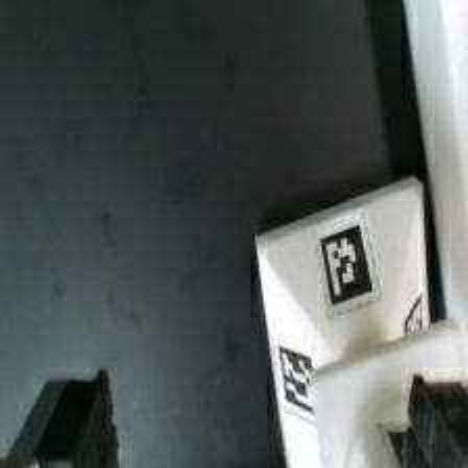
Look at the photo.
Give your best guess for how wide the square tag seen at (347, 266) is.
roughly 2.5 cm
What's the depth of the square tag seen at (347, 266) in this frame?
Looks like 16.8 cm.
